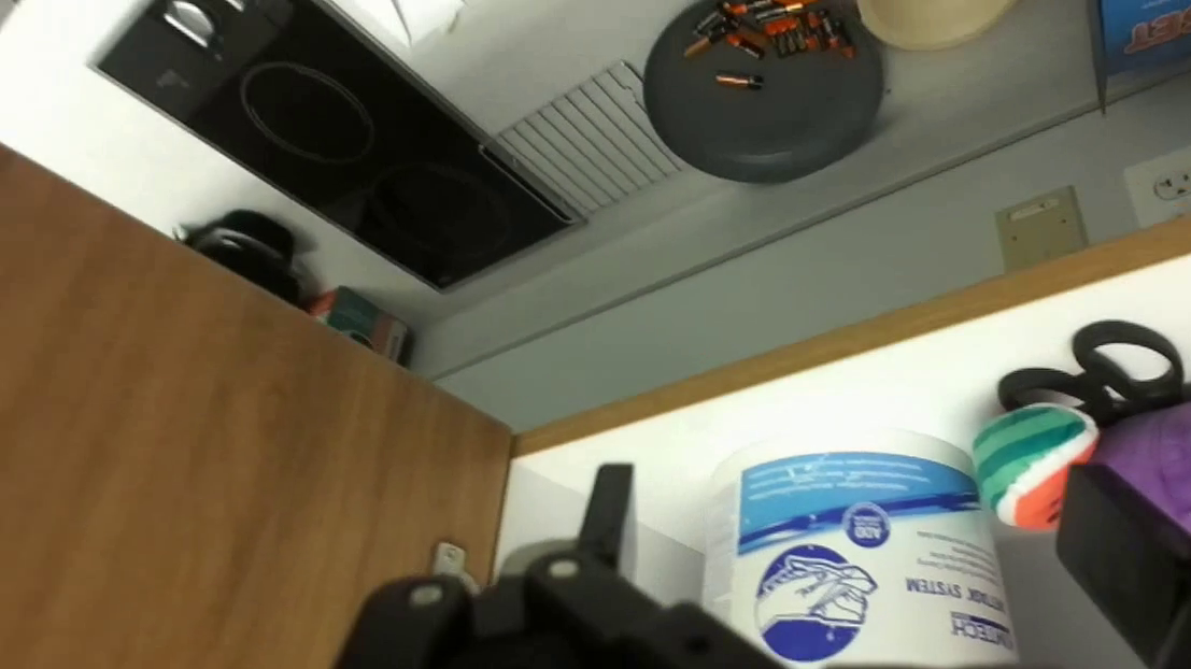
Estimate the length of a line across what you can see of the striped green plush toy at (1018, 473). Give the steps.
Real span: about 6.3 cm
Endpoints: (996, 516), (1056, 403)
Apparent span = sqrt((1056 - 996)^2 + (516 - 403)^2) = 128 px
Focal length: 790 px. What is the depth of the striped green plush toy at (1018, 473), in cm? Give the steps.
Depth = focal length * real span / apparent span = 790 * 6.3 / 128 = 38.9 cm
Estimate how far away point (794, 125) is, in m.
0.888
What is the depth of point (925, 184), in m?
0.840
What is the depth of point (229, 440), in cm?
34.7
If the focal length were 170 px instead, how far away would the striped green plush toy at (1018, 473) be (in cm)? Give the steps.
Depth = focal length * real span / apparent span = 170 * 6.3 / 128 = 8.4 cm
